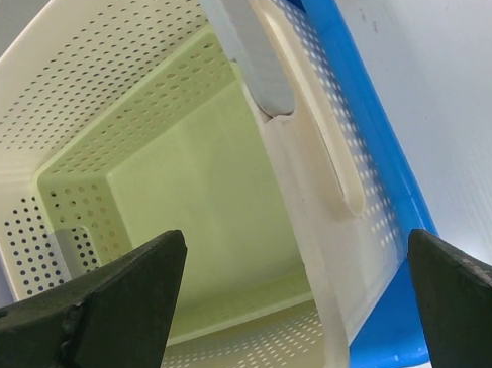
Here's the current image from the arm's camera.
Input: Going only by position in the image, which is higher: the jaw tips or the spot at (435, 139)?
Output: the spot at (435, 139)
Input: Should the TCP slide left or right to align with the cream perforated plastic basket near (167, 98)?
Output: left
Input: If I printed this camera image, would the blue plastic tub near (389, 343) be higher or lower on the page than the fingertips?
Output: lower
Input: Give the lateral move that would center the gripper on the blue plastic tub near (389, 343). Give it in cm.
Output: right 6.0
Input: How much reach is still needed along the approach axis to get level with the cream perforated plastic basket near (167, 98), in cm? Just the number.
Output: 22.0
